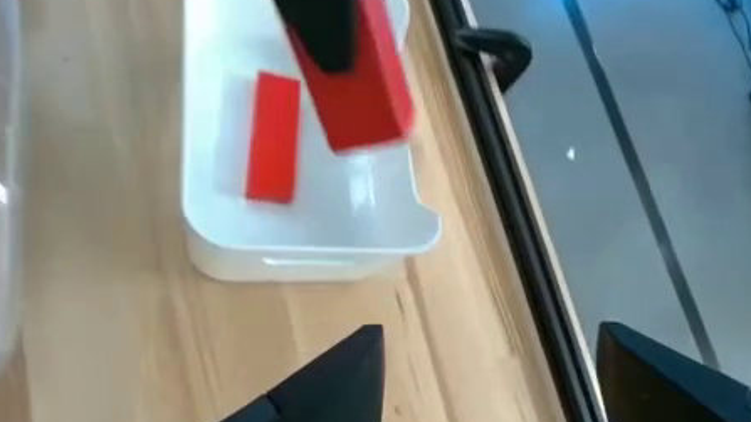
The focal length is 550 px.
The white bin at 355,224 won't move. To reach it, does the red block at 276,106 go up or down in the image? Down
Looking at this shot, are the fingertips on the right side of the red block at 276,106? Yep
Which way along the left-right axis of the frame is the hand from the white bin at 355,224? Right
